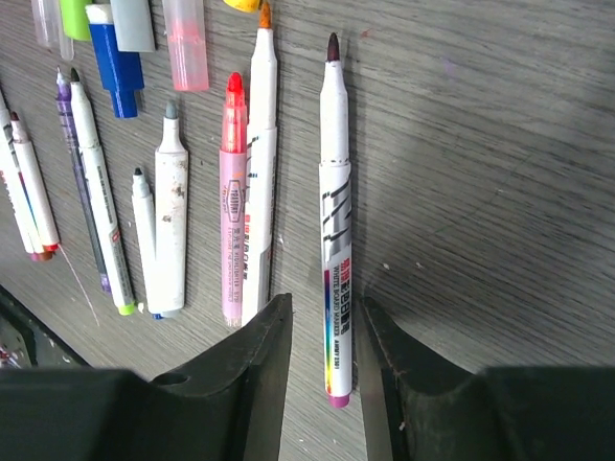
1. How distant is the green cap at [80, 21] from the gripper fingertips? Answer in mm.
approx. 150mm
